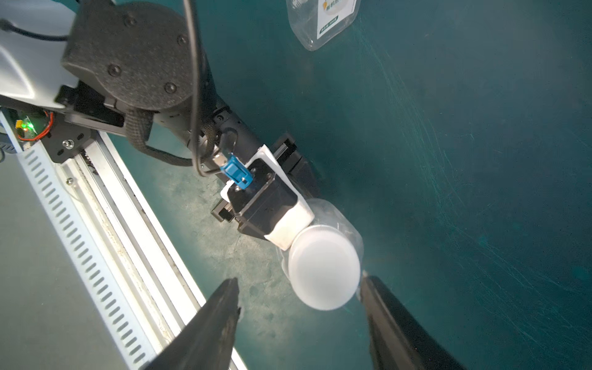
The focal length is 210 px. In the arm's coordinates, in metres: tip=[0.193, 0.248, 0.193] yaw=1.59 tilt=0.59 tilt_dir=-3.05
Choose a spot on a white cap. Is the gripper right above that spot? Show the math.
White cap: at (323, 261)
Going straight down, the gripper lands at: (299, 274)
Error right in the image ≈ 0.014 m
Error up in the image ≈ 0.007 m
Image right, in the arm's axes = (cos(yaw), sin(yaw)) = (cos(1.59), sin(1.59)) = (-0.019, 1.000)
Image up, in the arm's axes = (-sin(yaw), cos(yaw)) = (-1.000, -0.019)
Move = error right · image right + error up · image up = 0.014 · (-0.019, 1.000) + 0.007 · (-1.000, -0.019) = (-0.007, 0.014) m
Goal = tip + move = (0.193, 0.248) + (-0.007, 0.014) = (0.186, 0.262) m
Distance to move = √((-0.007)² + 0.014²) = 0.016 m
Lined up (within 0.02 m)? 0.016 < 0.02, so yes
